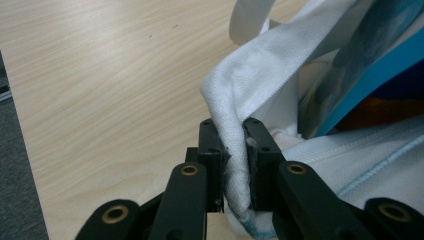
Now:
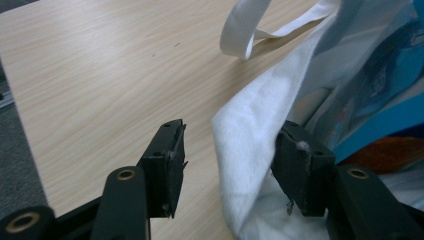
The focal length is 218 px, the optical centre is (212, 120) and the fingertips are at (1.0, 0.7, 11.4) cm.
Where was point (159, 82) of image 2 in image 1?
[155, 62]
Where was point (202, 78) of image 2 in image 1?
[199, 59]
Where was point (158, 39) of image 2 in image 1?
[156, 21]
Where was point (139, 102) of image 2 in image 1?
[133, 80]
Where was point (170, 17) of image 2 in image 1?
[170, 0]
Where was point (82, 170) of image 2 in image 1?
[70, 145]
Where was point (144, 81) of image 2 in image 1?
[139, 60]
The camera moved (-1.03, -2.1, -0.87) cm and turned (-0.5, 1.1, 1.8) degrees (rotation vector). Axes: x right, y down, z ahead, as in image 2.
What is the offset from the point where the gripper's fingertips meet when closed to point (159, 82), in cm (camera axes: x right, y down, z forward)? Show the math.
In image 1: (155, 62)
Lens distortion: small
Without the rotation = (155, 62) rotated by (0.5, -1.1, -1.8) degrees = (149, 62)
Parallax in y = 62 − 82 = -20 px
Pixels from centre = 62 − 120 = -58 px
Depth = (focal length × move down − pixels from centre × move ahead) ÷ parallax = (218 × (-2.1) − (-58) × (-0.87)) ÷ (-20) = (-457.8 − 50.46) ÷ (-20) = -508.26 ÷ (-20) = 25.4 cm
Right of the camera = (x − centre x) × depth ÷ focal length = (159 − 212) × 25.4 ÷ 218 = -6.2 cm
Down from the camera = (y − centre y) × depth ÷ focal length = (82 − 120) × 25.4 ÷ 218 = -4.4 cm
From the fingertips = (right, down, depth) − fingertips = (-6.2, -4.4, 25.4) − (1.0, 0.7, 11.4) = (-7.2, -5.1, 14.0) cm
Between the fingers? no
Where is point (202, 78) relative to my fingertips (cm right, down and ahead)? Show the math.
In image 1: (199, 59)
Lens distortion: small
Without the rotation = (199, 59) rotated by (0.5, -1.1, -1.8) degrees = (193, 57)
Parallax in y = 57 − 78 = -21 px
Pixels from centre = 57 − 120 = -63 px
Depth = (focal length × move down − pixels from centre × move ahead) ÷ parallax = (218 × (-2.1) − (-63) × (-0.87)) ÷ (-21) = (-457.8 − 54.81) ÷ (-21) = -512.61 ÷ (-21) = 24.4 cm
Right of the camera = (x − centre x) × depth ÷ focal length = (202 − 212) × 24.4 ÷ 218 = -1.1 cm
Down from the camera = (y − centre y) × depth ÷ focal length = (78 − 120) × 24.4 ÷ 218 = -4.7 cm
From the fingertips = (right, down, depth) − fingertips = (-1.1, -4.7, 24.4) − (1.0, 0.7, 11.4) = (-2.1, -5.4, 13.0) cm
Between the fingers? no
